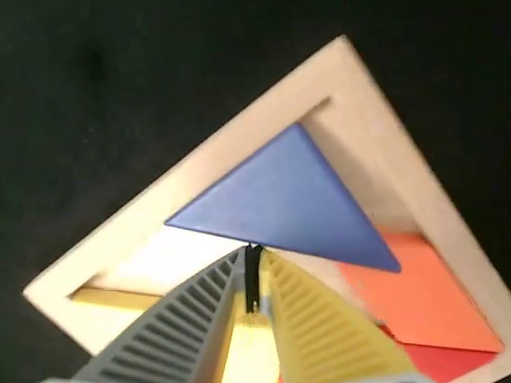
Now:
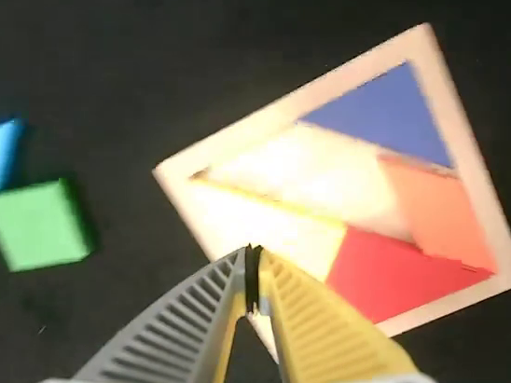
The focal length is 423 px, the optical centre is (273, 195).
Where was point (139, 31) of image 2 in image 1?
out of view
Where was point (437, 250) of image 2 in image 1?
[417, 334]
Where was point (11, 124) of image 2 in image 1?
out of view
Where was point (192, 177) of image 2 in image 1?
[74, 294]
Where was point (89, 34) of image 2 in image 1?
out of view
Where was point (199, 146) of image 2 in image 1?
[68, 258]
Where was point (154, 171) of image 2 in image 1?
[25, 293]
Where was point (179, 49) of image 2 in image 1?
[5, 139]
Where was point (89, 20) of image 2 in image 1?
out of view
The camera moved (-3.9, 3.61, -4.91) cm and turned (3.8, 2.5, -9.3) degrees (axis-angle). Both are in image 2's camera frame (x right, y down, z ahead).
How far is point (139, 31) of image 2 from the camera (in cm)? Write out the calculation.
Match in image 1: out of view, so can't triangulate
Estimated depth ≈ 16.1 cm
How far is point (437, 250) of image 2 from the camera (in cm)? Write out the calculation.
Match in image 1: (417, 334)
Lens distortion: small
With the camera's turn undone = (417, 334) rotated by (-3.8, -2.5, 9.3) degrees = (373, 384)
Shift in y = 384 - 250 = 134 px
Pixels from centre = 384 - 195 = 189 px
Depth = (focal length × move down - pixels from centre × move ahead) / shift = (423 × 3.61 - 189 × (-4.91)) / 134 = (1527.03 - (-927.99)) / 134 = 2455.02 / 134 = 18.3 cm
